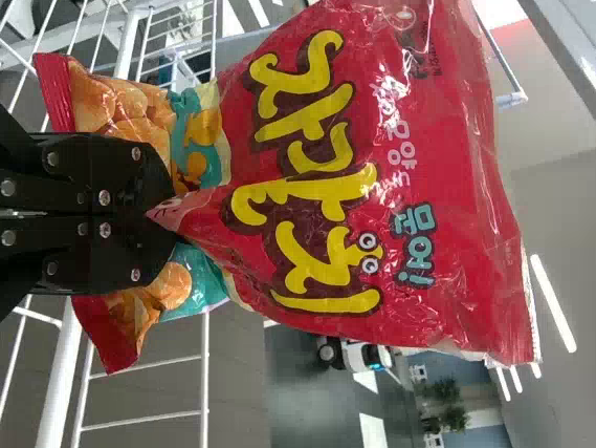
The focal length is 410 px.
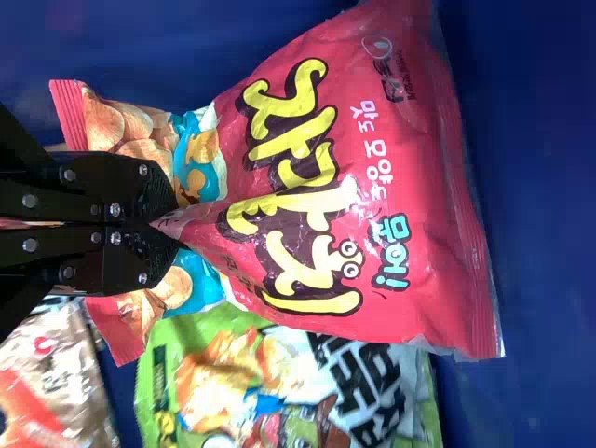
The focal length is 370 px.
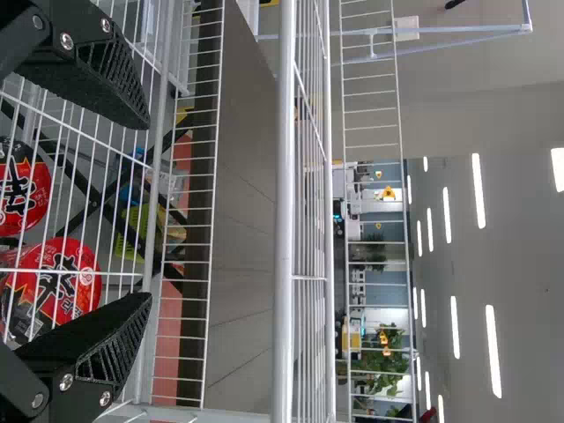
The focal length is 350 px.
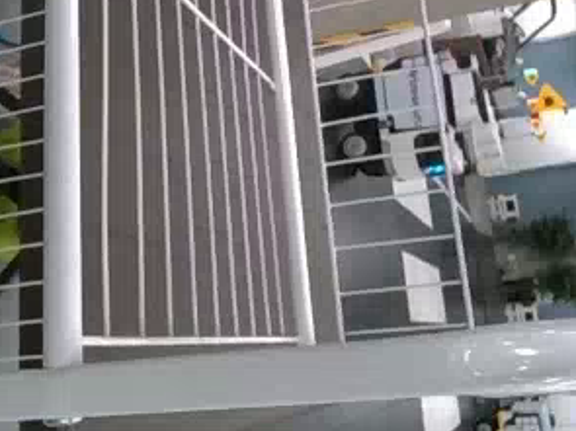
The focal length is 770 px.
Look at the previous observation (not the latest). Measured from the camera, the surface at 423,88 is 1.5 m away.
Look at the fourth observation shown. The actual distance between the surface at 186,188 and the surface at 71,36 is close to 0.1 m.
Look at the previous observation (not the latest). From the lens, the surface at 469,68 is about 1.5 m away.
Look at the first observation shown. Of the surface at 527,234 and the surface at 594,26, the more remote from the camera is the surface at 527,234.
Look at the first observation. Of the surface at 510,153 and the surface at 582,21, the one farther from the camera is the surface at 510,153.
